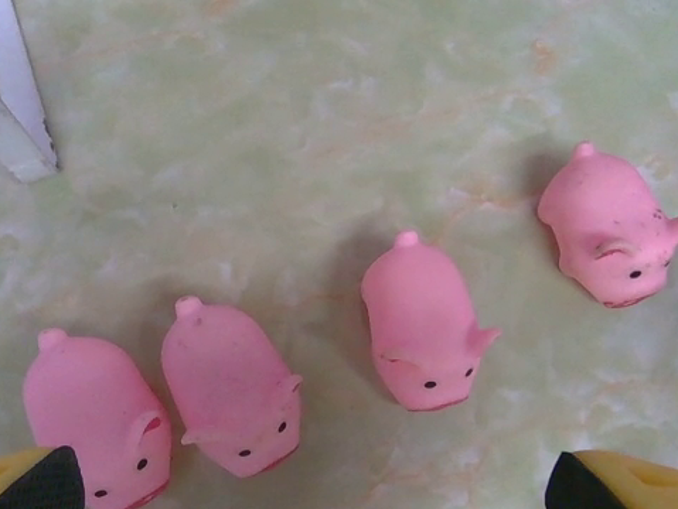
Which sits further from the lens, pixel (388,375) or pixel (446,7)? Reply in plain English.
Pixel (446,7) lies farther out.
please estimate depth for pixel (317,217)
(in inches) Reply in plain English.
Close to 7.2 in.
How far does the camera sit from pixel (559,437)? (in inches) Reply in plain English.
It's about 6.6 in away.
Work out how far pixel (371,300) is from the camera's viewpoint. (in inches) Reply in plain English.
Close to 6.2 in.
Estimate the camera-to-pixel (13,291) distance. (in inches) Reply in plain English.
Roughly 6.4 in from the viewpoint.
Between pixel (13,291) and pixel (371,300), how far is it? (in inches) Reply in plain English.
They're about 4.3 in apart.
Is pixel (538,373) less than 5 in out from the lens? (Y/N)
N.
